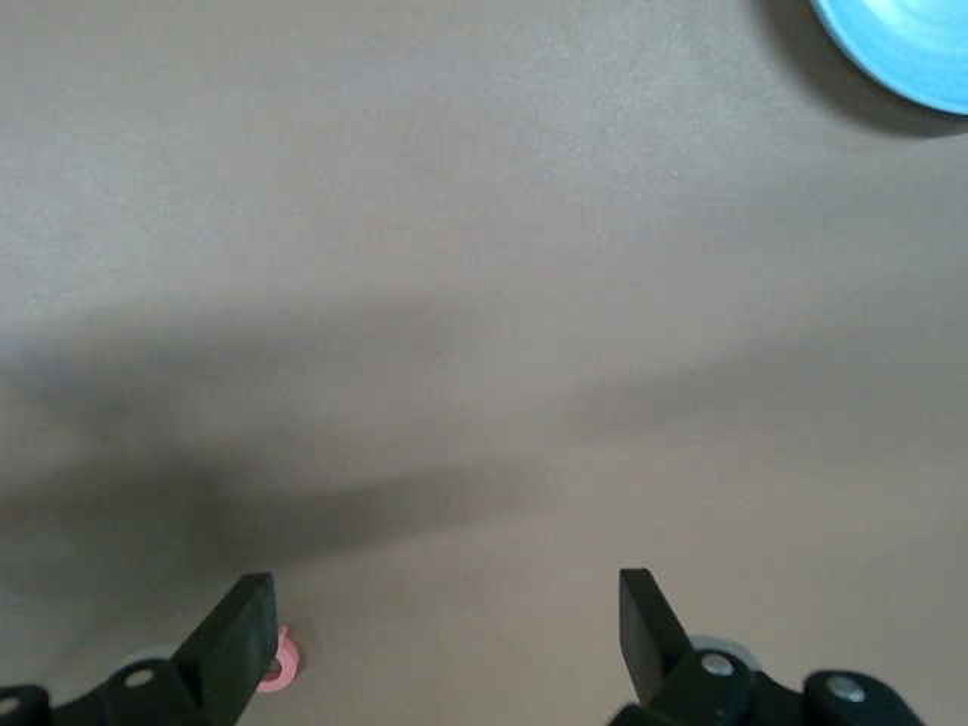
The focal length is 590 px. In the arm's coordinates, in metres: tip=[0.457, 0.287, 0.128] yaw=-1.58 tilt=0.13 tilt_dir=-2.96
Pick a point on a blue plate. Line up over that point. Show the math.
Blue plate: pixel (909, 44)
Going straight down, the gripper lands at: (456, 420)
Gap right in the image ≈ 0.200 m
Gap up in the image ≈ 0.168 m
Image right, in the arm's axes = (cos(yaw), sin(yaw)) = (cos(-1.58), sin(-1.58)) = (-0.009, -1.000)
Image up, in the arm's axes = (-sin(yaw), cos(yaw)) = (1.000, -0.009)
Move = gap right · image right + gap up · image up = 0.200 · (-0.009, -1.000) + 0.168 · (1.000, -0.009) = (0.166, -0.202) m
Target = tip + move = (0.457, 0.287) + (0.166, -0.202) = (0.623, 0.085) m
Distance to move = √(0.166² + (-0.202)²) = 0.261 m
Lined up before moving (within 0.02 m)? 0.261 ≥ 0.02, so no
